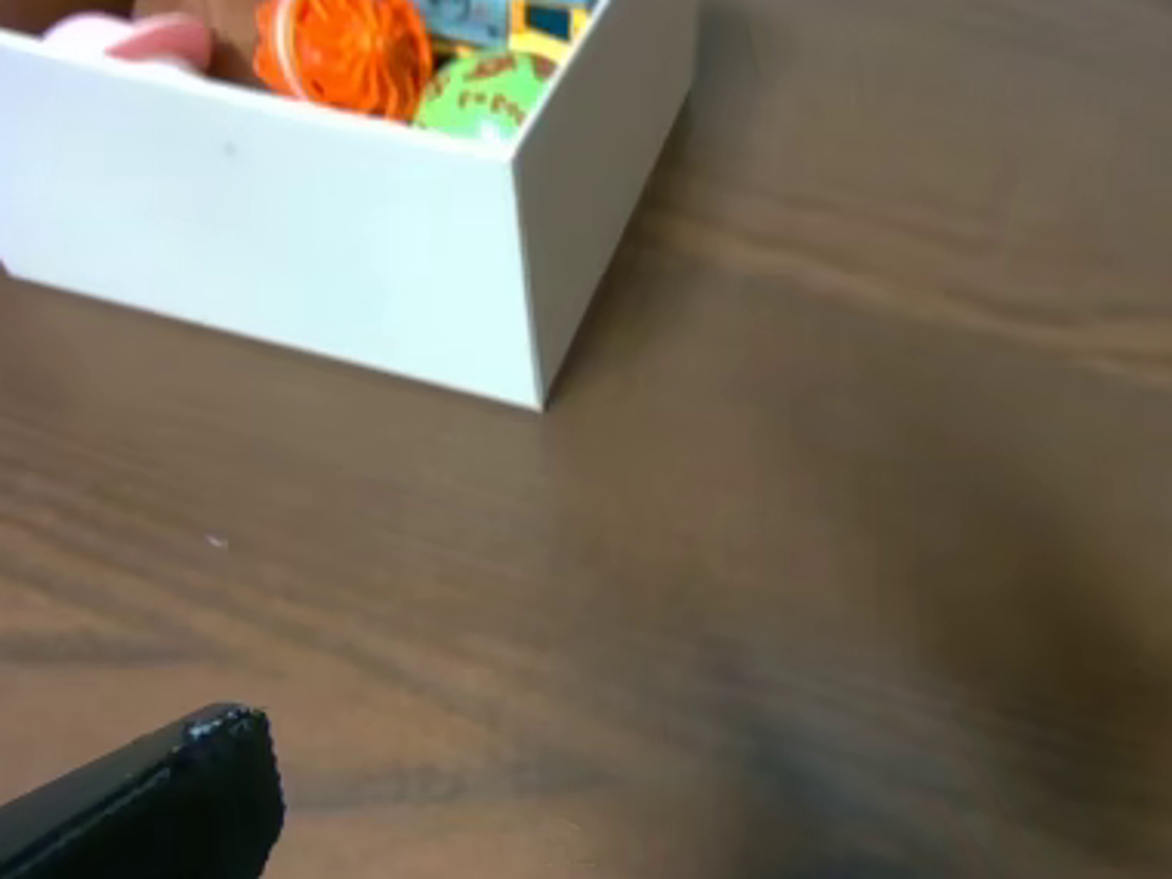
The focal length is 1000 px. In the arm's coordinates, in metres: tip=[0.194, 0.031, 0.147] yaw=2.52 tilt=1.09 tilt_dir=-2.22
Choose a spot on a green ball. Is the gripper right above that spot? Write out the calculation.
Green ball: at (482, 94)
Where the gripper would land: below the picture
Offset right in the picture ≈ -0.076 m
Offset up in the picture ≈ 0.236 m
Picture right, in the arm's axes = (cos(yaw), sin(yaw)) = (cos(2.52), sin(2.52)) = (-0.813, 0.582)
Picture up, in the arm's axes = (-sin(yaw), cos(yaw)) = (-0.582, -0.813)
Move = offset right × picture right + offset up × picture up = -0.076 × (-0.813, 0.582) + 0.236 × (-0.582, -0.813) = (-0.076, -0.236) m
New position = tip + move = (0.194, 0.031) + (-0.076, -0.236) = (0.118, -0.205) m
Length of the move = √((-0.076)² + (-0.236)²) = 0.248 m
Lined up (within 0.02 m)? 0.248 ≥ 0.02, so no
